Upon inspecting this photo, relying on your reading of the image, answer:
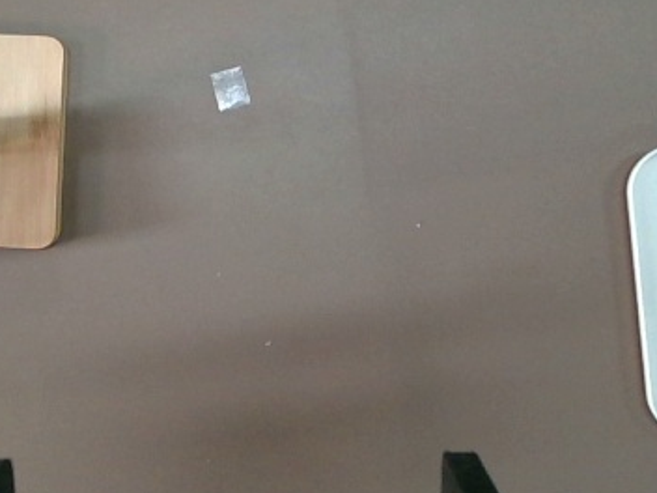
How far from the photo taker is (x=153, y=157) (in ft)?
1.76

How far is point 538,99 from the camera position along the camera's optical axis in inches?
21.54

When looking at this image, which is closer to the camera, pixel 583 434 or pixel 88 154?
pixel 88 154

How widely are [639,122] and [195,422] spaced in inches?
15.95

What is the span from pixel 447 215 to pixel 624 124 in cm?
14.9

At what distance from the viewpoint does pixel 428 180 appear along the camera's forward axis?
1.799 ft

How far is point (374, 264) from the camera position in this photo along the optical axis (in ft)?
1.81

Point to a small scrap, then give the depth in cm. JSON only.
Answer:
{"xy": [230, 90], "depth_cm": 53.5}

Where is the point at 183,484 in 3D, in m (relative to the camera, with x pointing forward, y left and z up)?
(0.560, 0.112, -0.182)

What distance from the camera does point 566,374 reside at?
0.57m

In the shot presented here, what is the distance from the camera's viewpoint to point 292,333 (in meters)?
0.55

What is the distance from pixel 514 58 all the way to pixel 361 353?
250 mm

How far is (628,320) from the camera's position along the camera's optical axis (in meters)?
0.56

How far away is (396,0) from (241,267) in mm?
232

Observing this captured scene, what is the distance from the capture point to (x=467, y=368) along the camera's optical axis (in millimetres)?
562

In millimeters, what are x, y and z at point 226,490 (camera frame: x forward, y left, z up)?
(562, 79, -186)
